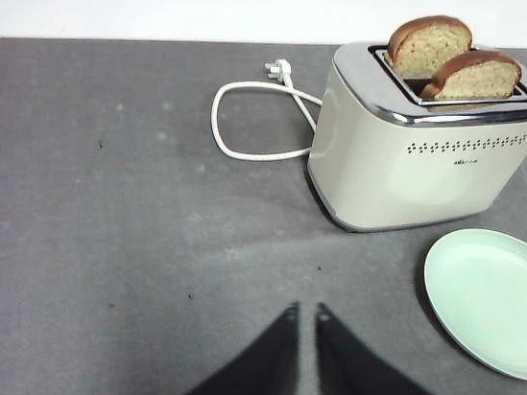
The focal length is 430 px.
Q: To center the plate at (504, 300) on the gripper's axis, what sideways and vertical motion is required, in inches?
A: Right by 9in, then down by 7in
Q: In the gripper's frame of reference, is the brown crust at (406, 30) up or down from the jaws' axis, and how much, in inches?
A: Up by 4in
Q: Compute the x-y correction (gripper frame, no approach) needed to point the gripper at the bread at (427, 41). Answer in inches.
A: Right by 5in, then up by 4in
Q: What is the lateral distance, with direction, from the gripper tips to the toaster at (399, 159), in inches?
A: Right by 4in
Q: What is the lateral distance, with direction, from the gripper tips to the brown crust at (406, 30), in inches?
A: Right by 4in
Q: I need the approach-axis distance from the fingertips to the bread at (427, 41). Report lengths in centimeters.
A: About 40cm
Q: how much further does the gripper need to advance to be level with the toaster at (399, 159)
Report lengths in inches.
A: About 13in
